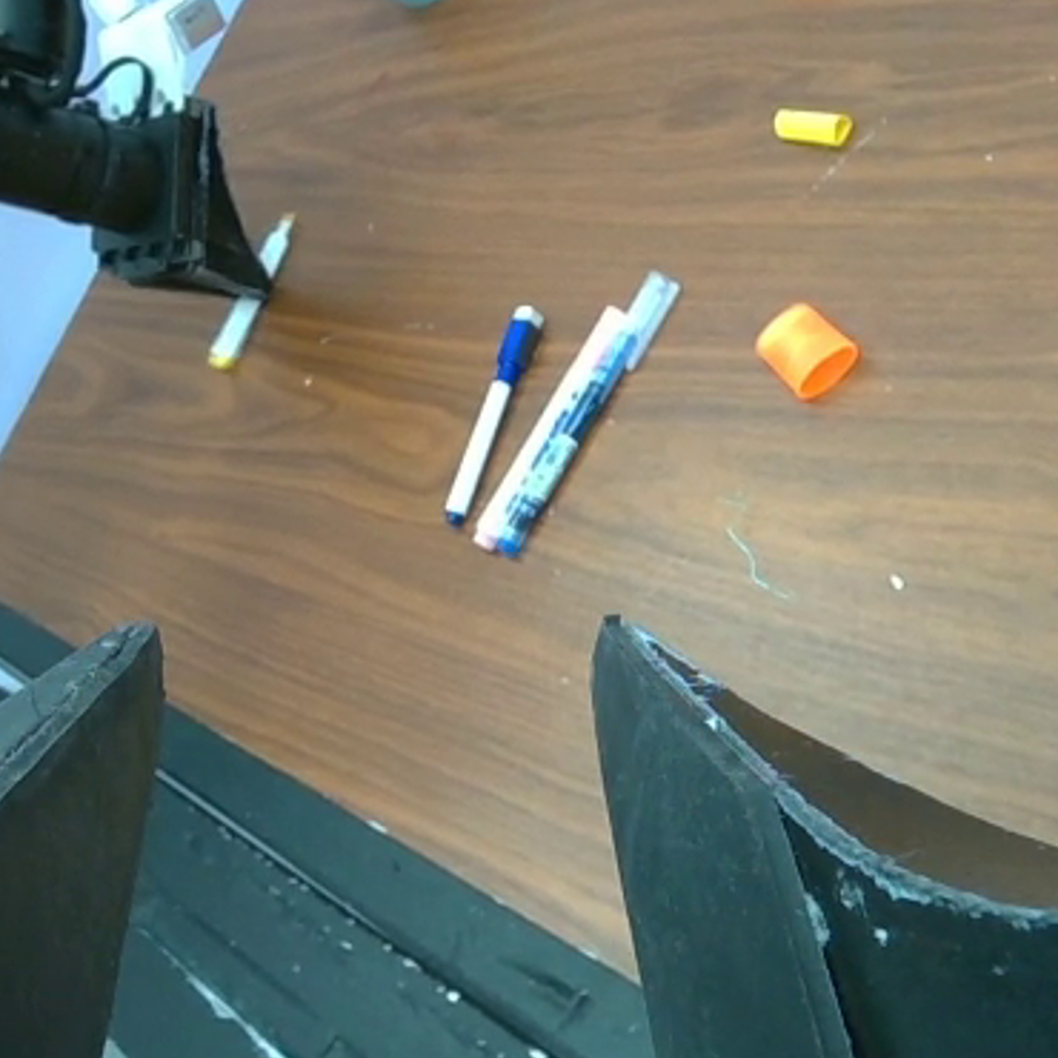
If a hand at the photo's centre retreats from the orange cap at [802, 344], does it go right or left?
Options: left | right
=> left
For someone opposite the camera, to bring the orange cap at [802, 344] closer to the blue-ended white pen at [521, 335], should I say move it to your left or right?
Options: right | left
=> right
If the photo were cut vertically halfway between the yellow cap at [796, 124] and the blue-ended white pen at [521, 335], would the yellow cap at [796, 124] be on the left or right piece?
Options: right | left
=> right
